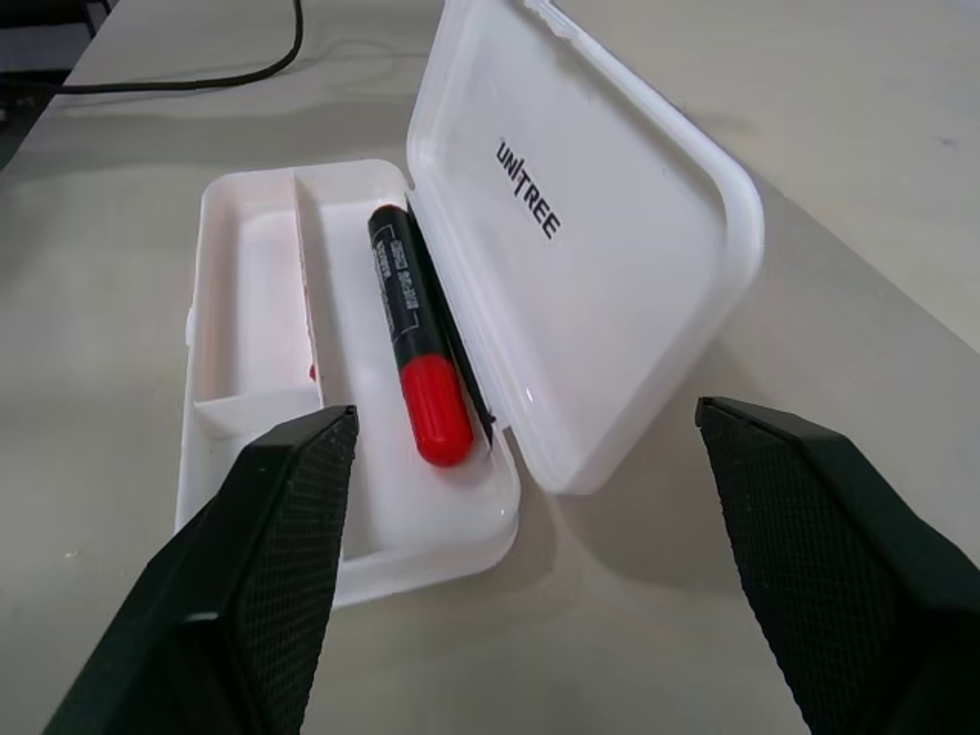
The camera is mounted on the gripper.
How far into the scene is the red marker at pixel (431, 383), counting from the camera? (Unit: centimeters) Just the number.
17.1
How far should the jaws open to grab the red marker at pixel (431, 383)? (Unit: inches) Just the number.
0.6
